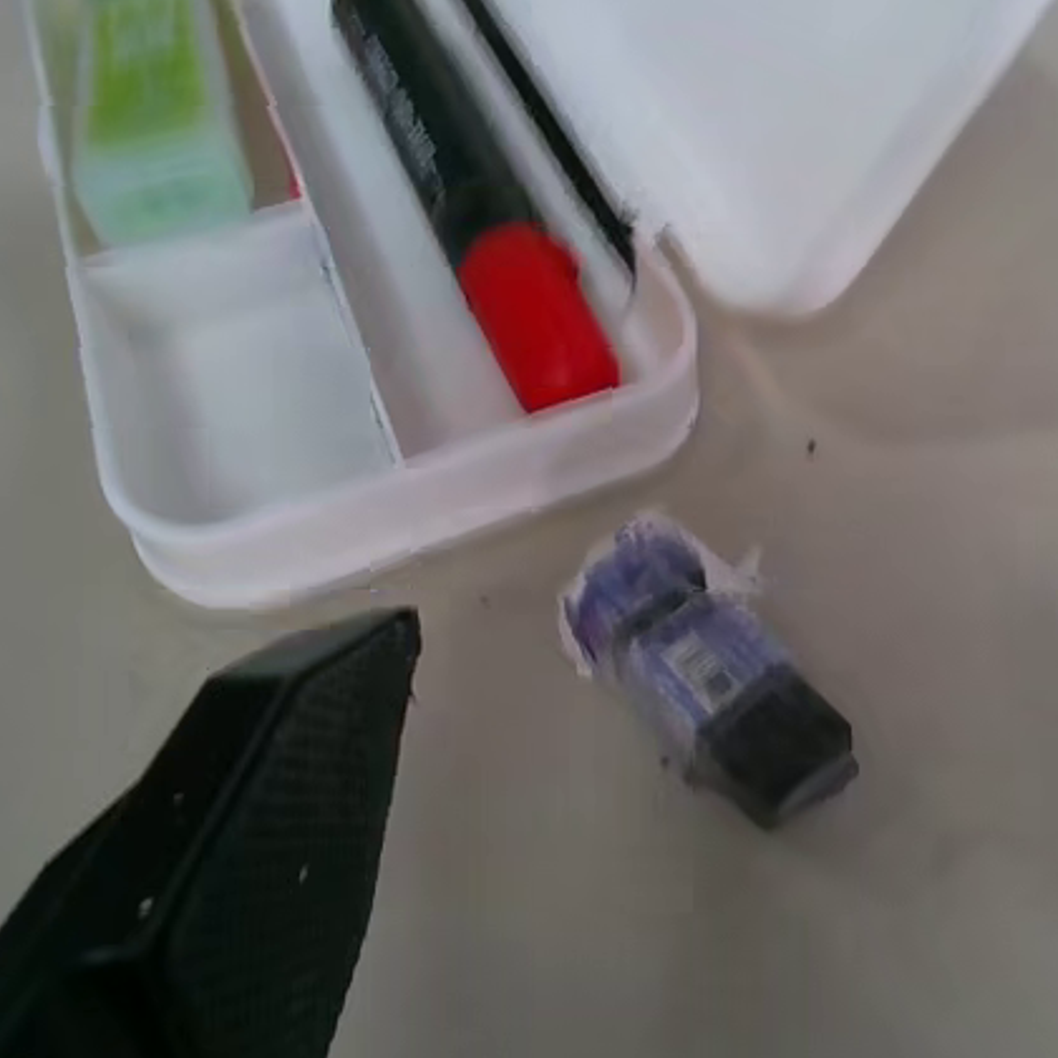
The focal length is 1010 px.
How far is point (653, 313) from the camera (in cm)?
16.7
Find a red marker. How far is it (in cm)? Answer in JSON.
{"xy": [517, 270], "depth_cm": 15.8}
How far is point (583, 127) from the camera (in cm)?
18.0
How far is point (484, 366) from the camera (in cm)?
17.1
